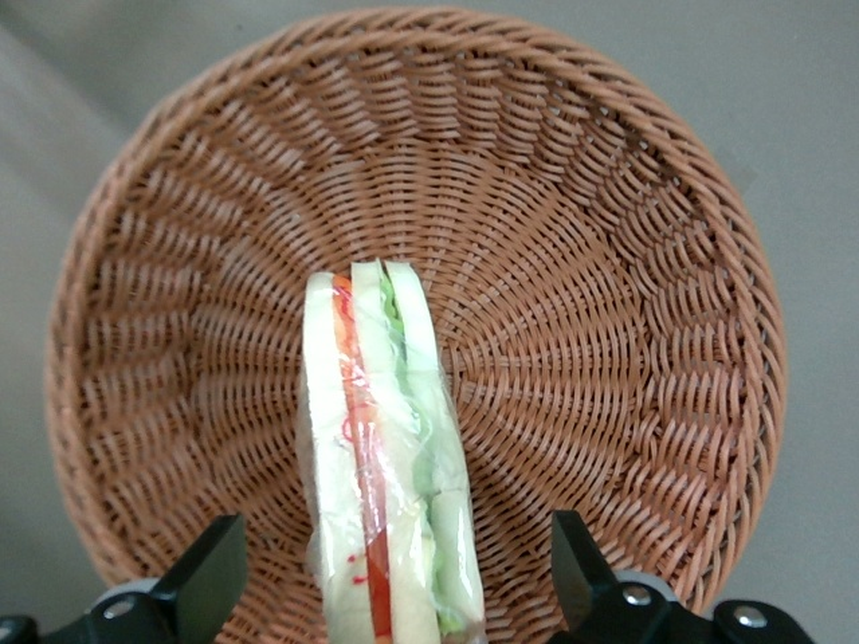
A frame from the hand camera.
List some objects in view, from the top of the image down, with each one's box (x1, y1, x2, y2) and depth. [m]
brown wicker basket: [47, 9, 785, 643]; 0.246 m
wrapped sandwich: [298, 262, 485, 644]; 0.162 m

